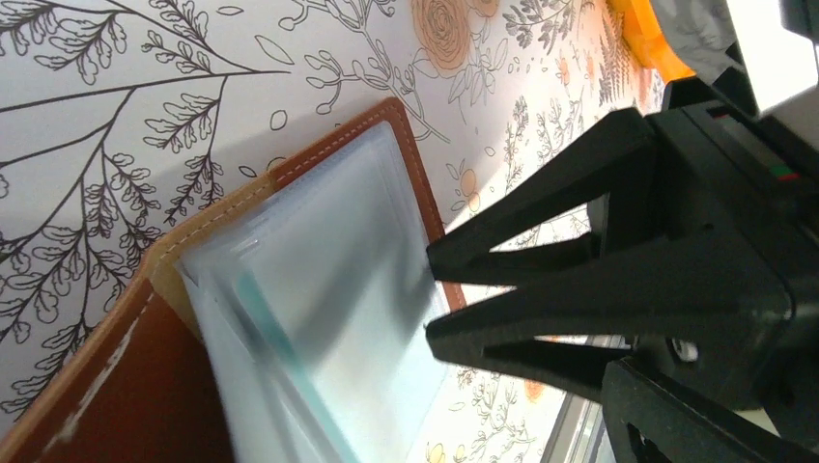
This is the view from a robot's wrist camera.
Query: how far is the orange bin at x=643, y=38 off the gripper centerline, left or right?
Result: right by 0.187 meters
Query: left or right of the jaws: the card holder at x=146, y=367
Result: left
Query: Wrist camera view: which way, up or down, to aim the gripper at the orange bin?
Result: up
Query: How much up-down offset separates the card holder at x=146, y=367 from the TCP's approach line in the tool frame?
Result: up by 0.015 meters
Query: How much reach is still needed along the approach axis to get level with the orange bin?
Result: about 0.311 meters
